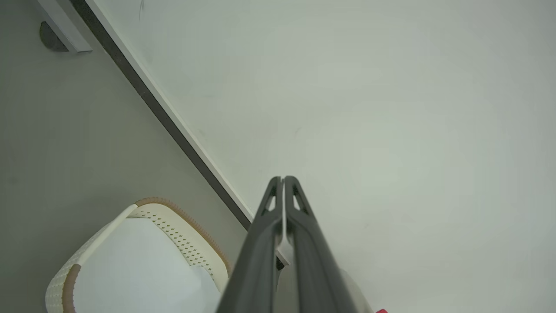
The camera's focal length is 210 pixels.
[request] In three-dimensional space, how far apart are the spot at pixel 434,257 and the spot at pixel 86,163? Round it.
[reply] 111 cm
[request] How far off is the spot at pixel 174,298 from whoever took this picture? Round it.
[reply] 45 cm
[request] the spot at pixel 204,75 further than 30 cm from cam
Return a boolean.
[reply] true
